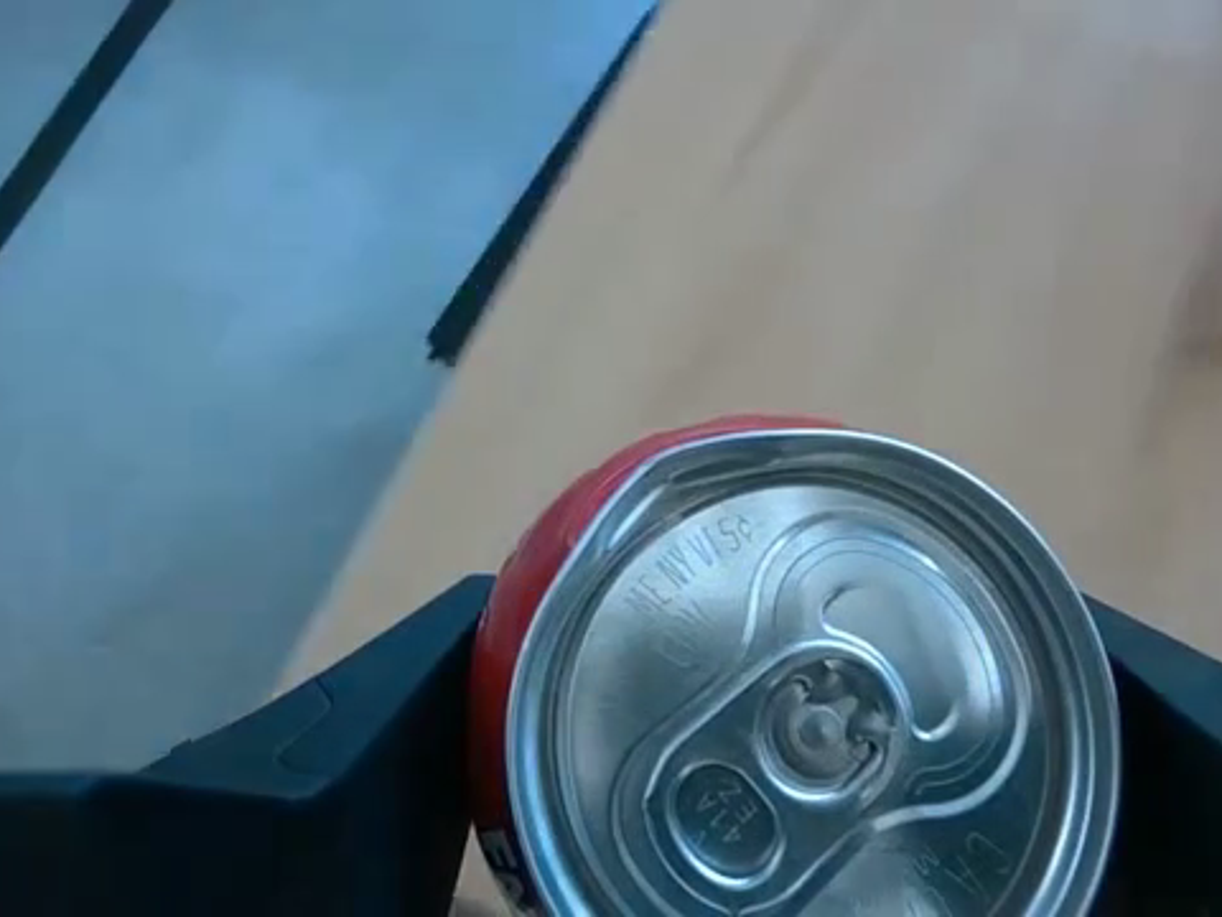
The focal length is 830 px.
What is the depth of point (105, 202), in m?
1.40
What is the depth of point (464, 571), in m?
0.25
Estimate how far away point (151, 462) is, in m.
1.28
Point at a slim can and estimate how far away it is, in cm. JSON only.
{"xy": [795, 717], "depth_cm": 7.3}
